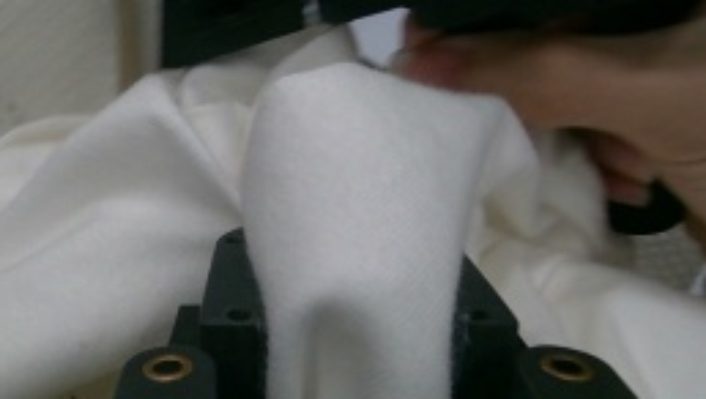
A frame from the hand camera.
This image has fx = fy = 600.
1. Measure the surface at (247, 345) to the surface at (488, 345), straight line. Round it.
3cm
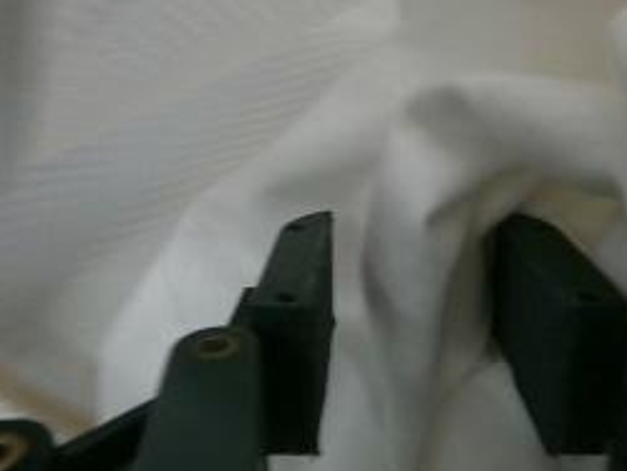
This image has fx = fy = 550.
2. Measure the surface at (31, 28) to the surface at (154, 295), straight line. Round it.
14cm
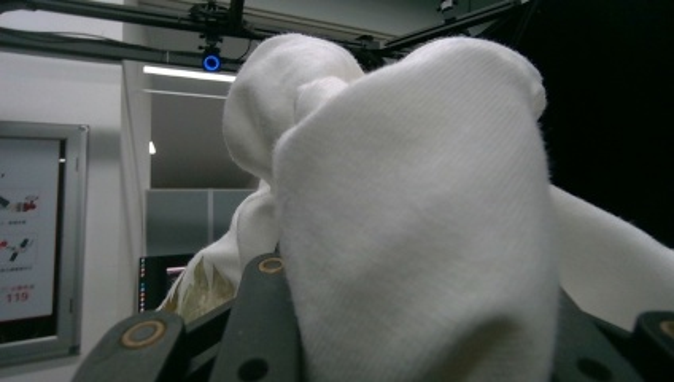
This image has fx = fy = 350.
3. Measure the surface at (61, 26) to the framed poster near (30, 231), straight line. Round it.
77cm
